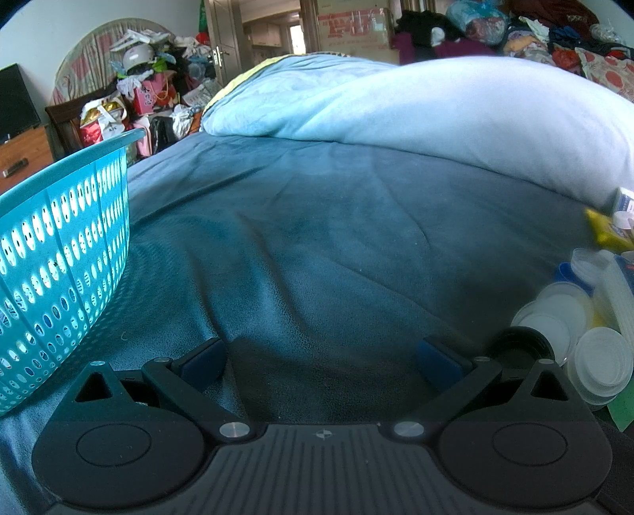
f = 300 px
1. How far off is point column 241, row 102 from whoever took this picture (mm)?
673 mm
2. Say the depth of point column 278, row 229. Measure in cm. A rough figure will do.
25 cm
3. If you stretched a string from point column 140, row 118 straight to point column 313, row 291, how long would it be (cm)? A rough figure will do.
174 cm
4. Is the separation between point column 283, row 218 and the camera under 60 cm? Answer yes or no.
yes
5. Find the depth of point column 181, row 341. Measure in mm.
152 mm
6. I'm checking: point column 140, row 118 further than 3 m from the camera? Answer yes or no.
no
